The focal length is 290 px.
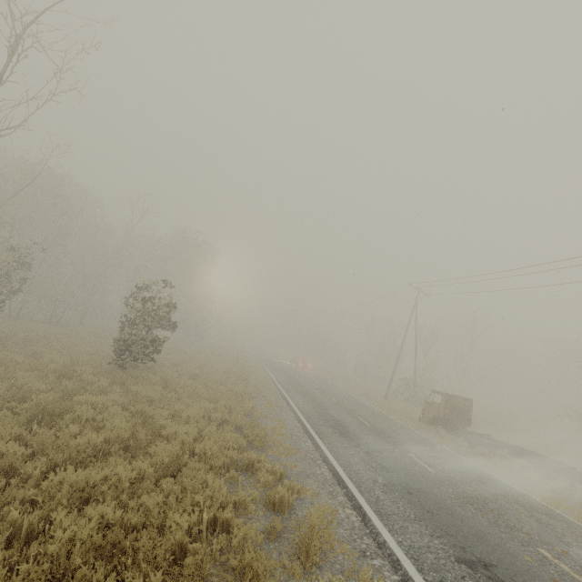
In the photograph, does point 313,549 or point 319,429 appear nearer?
point 313,549

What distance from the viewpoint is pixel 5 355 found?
11727 millimetres

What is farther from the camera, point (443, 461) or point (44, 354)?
point (44, 354)

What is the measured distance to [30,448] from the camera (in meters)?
5.78

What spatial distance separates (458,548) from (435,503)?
181 cm

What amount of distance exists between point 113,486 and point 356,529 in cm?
479

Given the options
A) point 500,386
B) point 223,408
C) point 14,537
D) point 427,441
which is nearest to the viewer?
point 14,537

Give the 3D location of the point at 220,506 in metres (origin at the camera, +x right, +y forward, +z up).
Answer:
(-1.34, 5.53, -4.09)

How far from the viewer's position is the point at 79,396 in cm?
868

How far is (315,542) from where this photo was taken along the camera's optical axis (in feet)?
15.0

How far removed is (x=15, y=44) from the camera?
332 inches

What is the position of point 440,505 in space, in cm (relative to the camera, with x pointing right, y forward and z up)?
(379, 738, -543)

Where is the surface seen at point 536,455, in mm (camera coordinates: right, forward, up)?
(12521, 14867, -8386)

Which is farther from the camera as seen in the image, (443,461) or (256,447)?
(443,461)

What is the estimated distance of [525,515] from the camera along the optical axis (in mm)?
7992

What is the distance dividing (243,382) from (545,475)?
15.6 meters

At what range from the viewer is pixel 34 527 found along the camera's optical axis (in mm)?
4098

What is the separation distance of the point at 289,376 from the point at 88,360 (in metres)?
17.5

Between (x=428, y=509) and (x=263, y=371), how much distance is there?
2260 cm

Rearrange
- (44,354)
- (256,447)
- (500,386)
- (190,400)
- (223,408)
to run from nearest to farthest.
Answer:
1. (256,447)
2. (223,408)
3. (190,400)
4. (44,354)
5. (500,386)

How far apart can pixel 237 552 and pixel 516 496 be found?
987 centimetres
